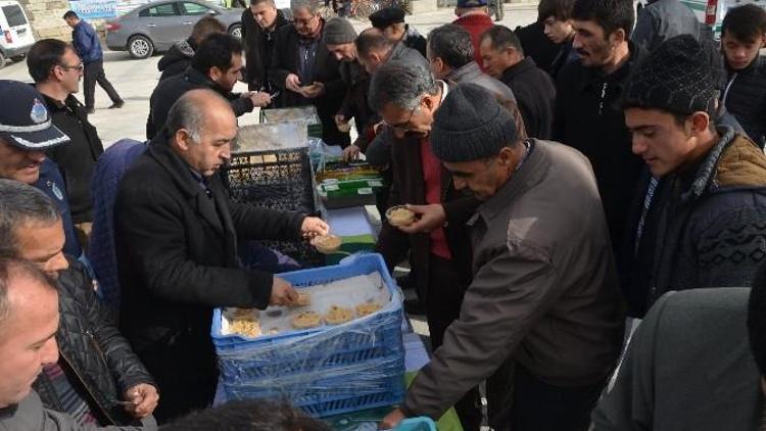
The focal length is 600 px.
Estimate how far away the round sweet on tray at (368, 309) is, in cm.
214.3
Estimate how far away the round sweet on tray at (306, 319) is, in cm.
210.4
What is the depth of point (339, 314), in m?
2.102
